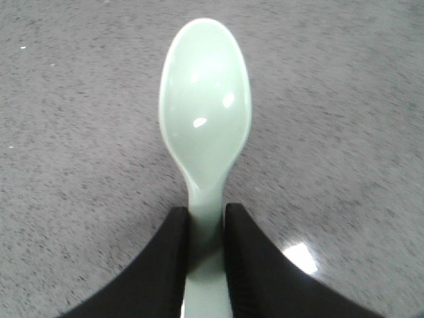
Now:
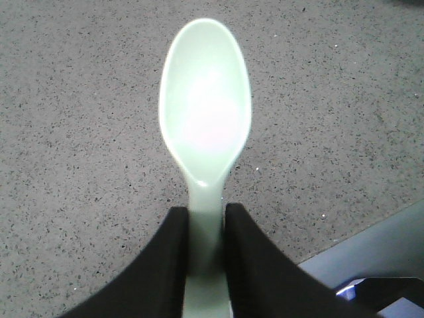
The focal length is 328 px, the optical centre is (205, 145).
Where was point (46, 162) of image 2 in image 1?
[60, 216]
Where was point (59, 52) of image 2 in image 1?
[65, 70]
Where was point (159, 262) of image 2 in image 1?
on the gripper
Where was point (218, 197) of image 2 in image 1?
moved
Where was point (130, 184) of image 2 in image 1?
hidden
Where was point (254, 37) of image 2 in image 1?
[300, 53]
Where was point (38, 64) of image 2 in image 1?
[41, 86]
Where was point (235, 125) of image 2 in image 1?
moved
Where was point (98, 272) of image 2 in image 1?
out of view
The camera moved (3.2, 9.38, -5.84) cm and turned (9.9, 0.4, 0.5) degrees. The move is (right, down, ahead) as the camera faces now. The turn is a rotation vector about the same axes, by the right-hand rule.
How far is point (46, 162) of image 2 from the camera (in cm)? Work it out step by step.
In image 1: (60, 216)
Lens distortion: small
With the camera's turn undone = (60, 216) rotated by (-9.9, -0.4, -0.5) degrees = (50, 280)
Parallax in y = 280 - 162 = 118 px
Pixels from centre = 280 - 145 = 135 px
Depth = (focal length * move down - pixels from centre * move ahead) / parallax = (328 * 9.38 - 135 * (-5.84)) / 118 = (3076.64 - (-788.4)) / 118 = 3865.04 / 118 = 32.8 cm
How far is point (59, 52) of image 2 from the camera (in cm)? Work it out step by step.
In image 1: (65, 70)
Lens distortion: small
With the camera's turn undone = (65, 70) rotated by (-9.9, -0.4, -0.5) degrees = (65, 129)
Parallax in y = 129 - 52 = 77 px
Pixels from centre = 129 - 145 = -16 px
Depth = (focal length * move down - pixels from centre * move ahead) / parallax = (328 * 9.38 - (-16) * (-5.84)) / 77 = (3076.64 - 93.44) / 77 = 2983.2 / 77 = 38.7 cm
